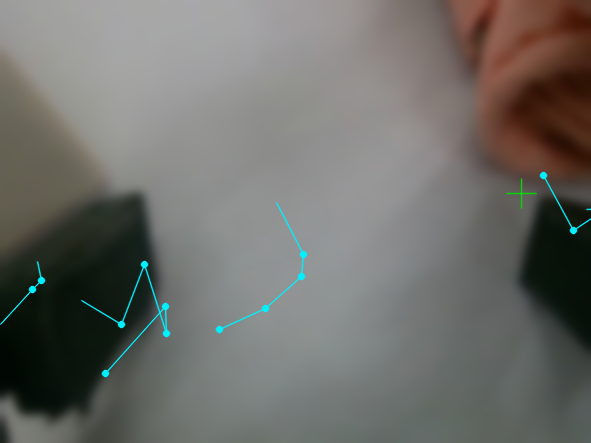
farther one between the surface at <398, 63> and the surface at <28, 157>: the surface at <398, 63>
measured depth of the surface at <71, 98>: 11.0 cm
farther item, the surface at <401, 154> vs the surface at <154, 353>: the surface at <401, 154>
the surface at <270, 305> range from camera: 8.9 cm
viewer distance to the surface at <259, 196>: 9.8 cm
